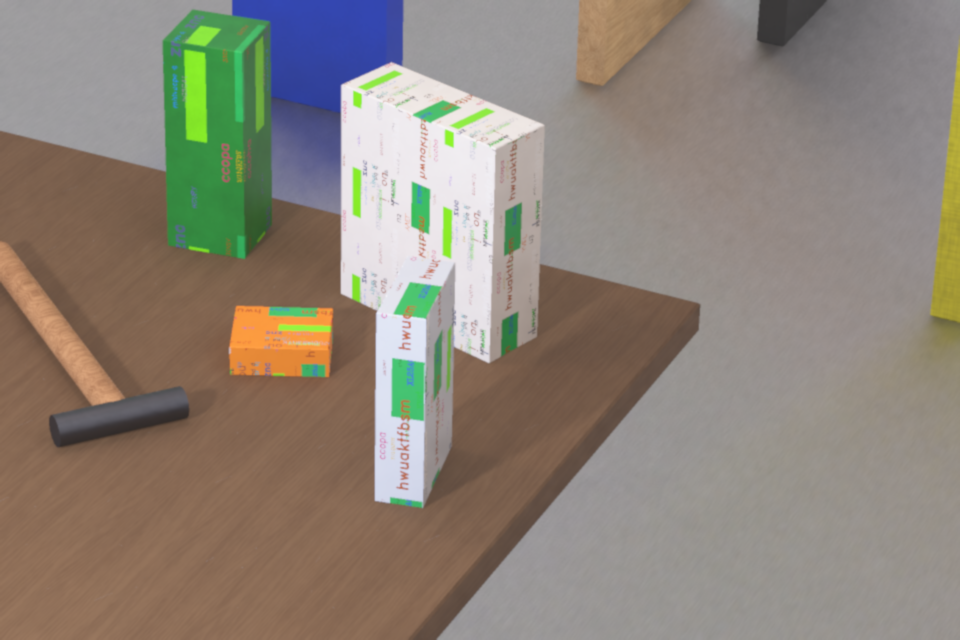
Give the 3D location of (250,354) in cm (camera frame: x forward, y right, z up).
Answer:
(270.2, -19.0, -2.9)

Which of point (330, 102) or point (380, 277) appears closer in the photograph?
point (380, 277)

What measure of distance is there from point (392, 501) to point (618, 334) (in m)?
0.33

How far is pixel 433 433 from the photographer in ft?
8.35

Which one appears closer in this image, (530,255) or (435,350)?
(435,350)

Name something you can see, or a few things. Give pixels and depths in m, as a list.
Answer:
- hammer (84, 370): 2.667 m

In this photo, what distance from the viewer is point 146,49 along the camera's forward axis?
5.36 meters

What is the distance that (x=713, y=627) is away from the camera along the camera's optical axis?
3.97 metres

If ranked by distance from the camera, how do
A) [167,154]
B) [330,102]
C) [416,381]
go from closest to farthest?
[416,381] < [167,154] < [330,102]

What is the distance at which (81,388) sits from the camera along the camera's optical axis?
8.736 feet

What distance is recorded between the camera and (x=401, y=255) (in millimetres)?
2763

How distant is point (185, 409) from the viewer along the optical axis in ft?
8.65

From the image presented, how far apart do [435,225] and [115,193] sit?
1.318 ft

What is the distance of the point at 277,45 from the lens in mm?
5160

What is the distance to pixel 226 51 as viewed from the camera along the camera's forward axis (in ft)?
9.15

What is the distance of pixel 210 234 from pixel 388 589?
546 millimetres

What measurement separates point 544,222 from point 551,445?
2254mm

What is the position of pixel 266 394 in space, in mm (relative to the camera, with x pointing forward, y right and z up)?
(2686, -176, -61)
